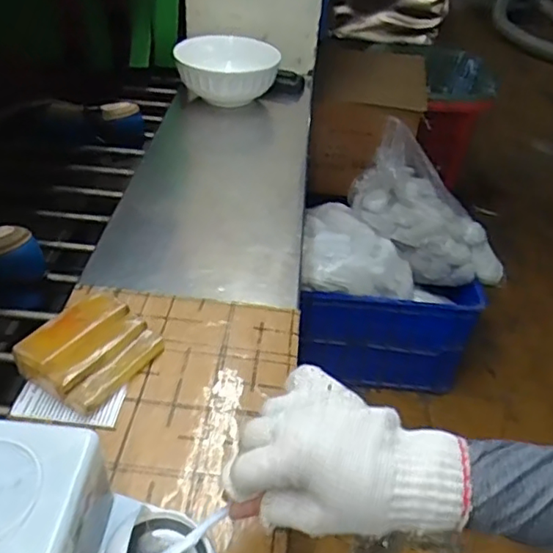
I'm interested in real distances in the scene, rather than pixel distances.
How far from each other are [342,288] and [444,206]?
32.5cm

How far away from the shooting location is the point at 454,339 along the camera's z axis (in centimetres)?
145.9

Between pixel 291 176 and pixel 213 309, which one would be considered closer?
pixel 213 309

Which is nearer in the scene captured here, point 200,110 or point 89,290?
point 89,290

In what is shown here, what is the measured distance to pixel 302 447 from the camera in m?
0.337

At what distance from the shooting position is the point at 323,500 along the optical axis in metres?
0.340

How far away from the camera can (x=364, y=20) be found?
2.132 metres

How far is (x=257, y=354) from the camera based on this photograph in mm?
557

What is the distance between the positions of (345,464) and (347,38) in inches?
83.37

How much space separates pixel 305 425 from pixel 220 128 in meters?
0.731

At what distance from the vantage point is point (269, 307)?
616 millimetres

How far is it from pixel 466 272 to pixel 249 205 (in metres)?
0.875

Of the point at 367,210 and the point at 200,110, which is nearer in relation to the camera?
the point at 200,110

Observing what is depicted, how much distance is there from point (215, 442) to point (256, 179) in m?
0.469

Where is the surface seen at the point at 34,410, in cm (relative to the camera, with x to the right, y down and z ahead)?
(-20.2, 11.2, 48.9)

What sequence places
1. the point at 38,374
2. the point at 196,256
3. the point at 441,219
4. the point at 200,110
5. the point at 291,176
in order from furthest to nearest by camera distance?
1. the point at 441,219
2. the point at 200,110
3. the point at 291,176
4. the point at 196,256
5. the point at 38,374

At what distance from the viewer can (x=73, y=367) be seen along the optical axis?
1.595ft

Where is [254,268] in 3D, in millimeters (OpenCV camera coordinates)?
(-26, -9, 673)

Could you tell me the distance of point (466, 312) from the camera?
4.648 feet

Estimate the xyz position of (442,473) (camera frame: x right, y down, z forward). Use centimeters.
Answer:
(9.7, 11.5, 34.1)

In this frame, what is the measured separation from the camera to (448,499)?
0.336 m

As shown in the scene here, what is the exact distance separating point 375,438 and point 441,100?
5.091 feet

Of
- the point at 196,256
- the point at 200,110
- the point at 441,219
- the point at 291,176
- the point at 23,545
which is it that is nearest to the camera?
the point at 23,545
